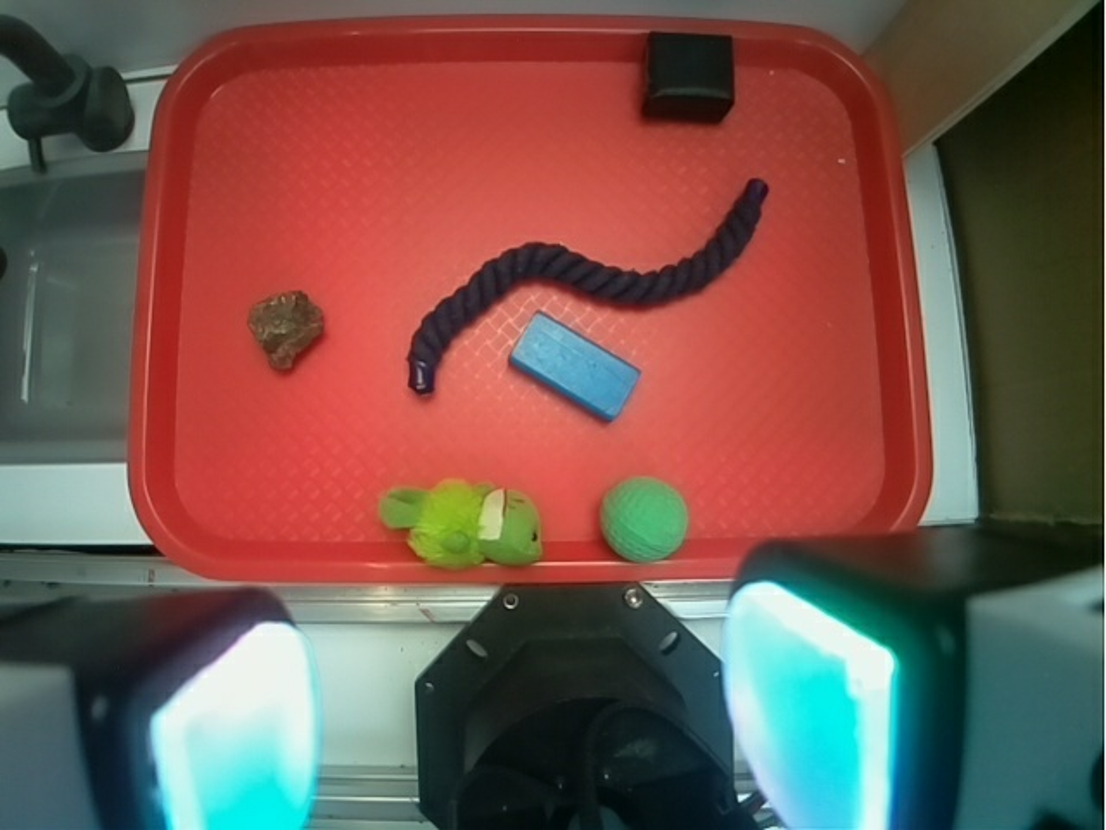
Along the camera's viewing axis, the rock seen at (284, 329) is 27 centimetres out.
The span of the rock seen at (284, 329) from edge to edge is 3 centimetres.
